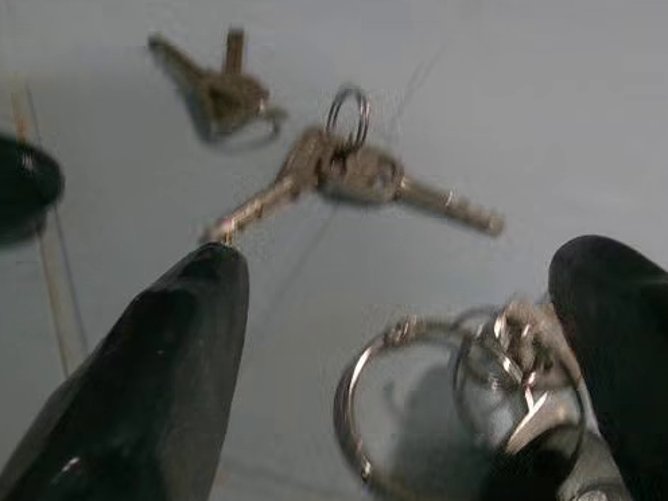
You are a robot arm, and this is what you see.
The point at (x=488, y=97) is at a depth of 193 millimetres.
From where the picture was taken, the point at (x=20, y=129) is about 153 millimetres away.
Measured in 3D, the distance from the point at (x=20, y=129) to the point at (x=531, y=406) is 148 millimetres.
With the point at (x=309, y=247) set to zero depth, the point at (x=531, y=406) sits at -24 millimetres.
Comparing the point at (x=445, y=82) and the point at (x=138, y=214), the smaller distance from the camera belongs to the point at (x=138, y=214).
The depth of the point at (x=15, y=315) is 116 millimetres.
